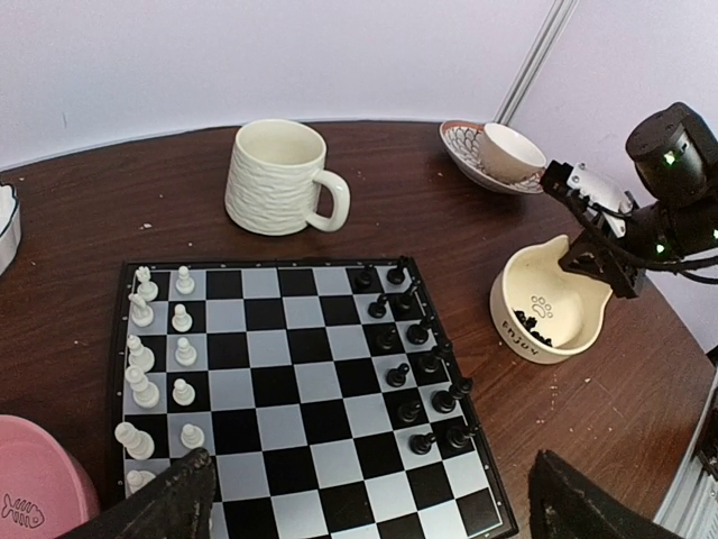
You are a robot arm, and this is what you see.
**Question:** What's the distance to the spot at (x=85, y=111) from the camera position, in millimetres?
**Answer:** 366 millimetres

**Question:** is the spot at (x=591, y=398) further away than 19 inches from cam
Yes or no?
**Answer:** No

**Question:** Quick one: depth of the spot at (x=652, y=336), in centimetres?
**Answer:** 47.1 centimetres

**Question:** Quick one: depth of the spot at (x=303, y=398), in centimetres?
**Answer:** 26.2 centimetres

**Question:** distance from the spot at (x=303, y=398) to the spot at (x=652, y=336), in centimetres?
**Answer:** 53.2 centimetres

